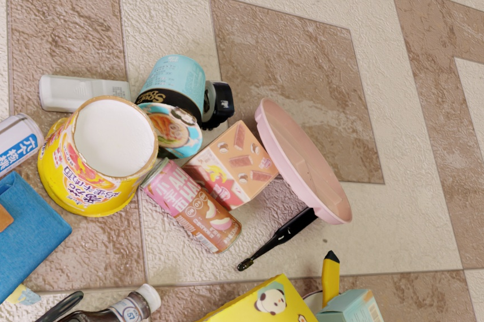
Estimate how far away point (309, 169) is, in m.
0.78
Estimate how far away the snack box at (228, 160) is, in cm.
74.3
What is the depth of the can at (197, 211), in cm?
71.8
